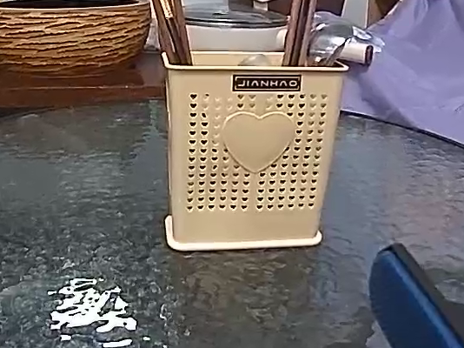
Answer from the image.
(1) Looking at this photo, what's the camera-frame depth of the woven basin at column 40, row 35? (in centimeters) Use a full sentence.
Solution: The range from the camera to the woven basin at column 40, row 35 is 102 cm.
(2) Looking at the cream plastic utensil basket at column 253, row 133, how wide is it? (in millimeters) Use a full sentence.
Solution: For the cream plastic utensil basket at column 253, row 133, the width is 134 mm.
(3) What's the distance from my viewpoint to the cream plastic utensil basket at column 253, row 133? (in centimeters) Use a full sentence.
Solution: The depth of the cream plastic utensil basket at column 253, row 133 is 41 cm.
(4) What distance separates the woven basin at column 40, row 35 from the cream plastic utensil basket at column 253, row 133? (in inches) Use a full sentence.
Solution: The woven basin at column 40, row 35 and the cream plastic utensil basket at column 253, row 133 are 27 in apart.
